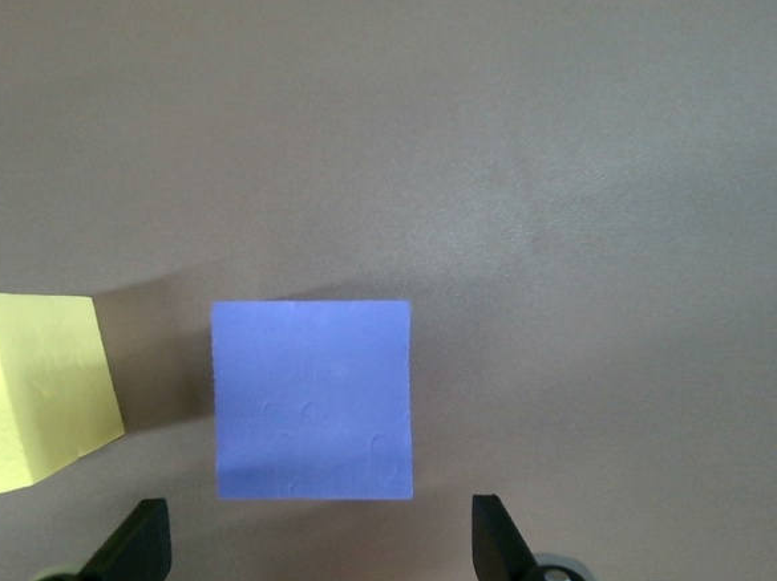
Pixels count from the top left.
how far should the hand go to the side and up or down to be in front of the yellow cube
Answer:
Pointing the fingers straight at the yellow cube calls for a shift of 9.4 centimeters left and 3.3 centimeters up.
